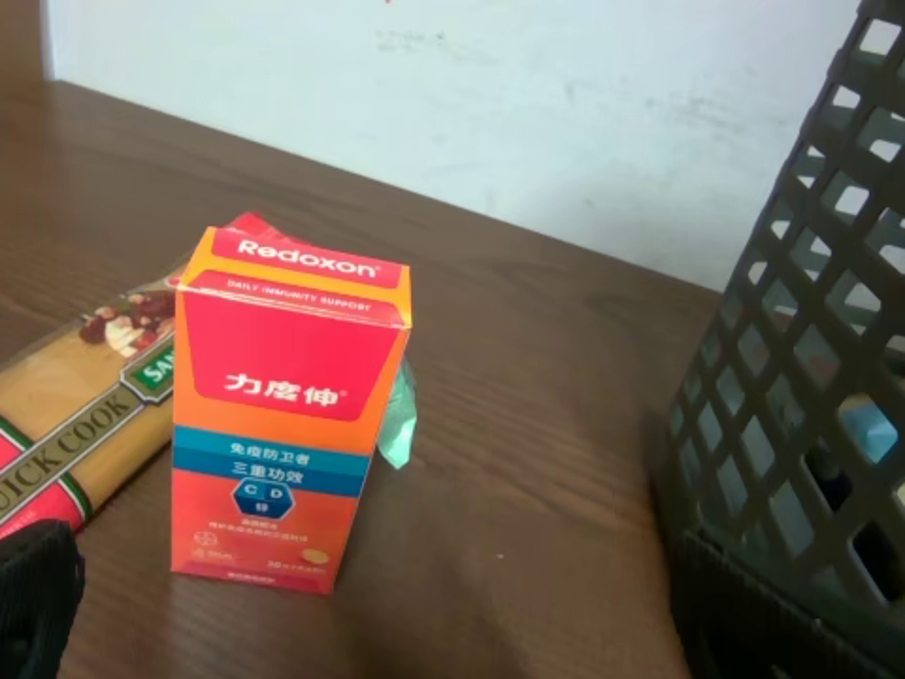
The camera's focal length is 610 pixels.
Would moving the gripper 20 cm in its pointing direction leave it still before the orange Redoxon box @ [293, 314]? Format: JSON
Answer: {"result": false}
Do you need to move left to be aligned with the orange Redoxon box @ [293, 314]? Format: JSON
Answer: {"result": true}
